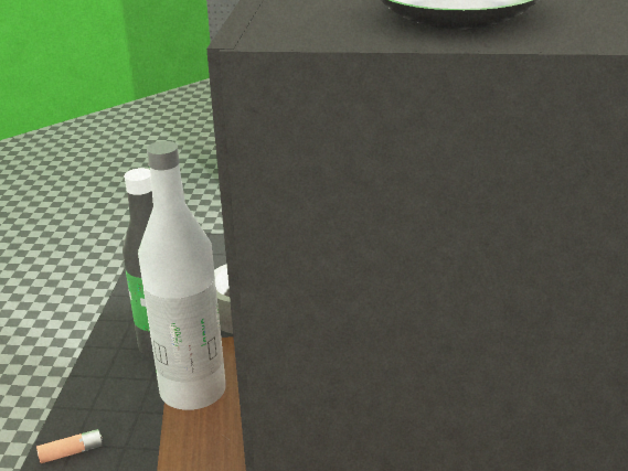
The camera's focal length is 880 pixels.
A straight line from the point at (x=360, y=385) to the battery @ (x=70, y=446) would be 37.5 cm long.
Between the point at (x=206, y=332) and the point at (x=574, y=63), the one closer to the camera is the point at (x=574, y=63).
From the point at (x=386, y=186) to the point at (x=549, y=128) it is 11.0 cm.
From where the picture was taken, the battery @ (x=70, y=446) is about 90.6 cm away.
In this image, the depth of the point at (x=386, y=186) is roughly 59.7 cm.
Looking through the camera, the point at (x=360, y=385) is about 68.9 cm away.
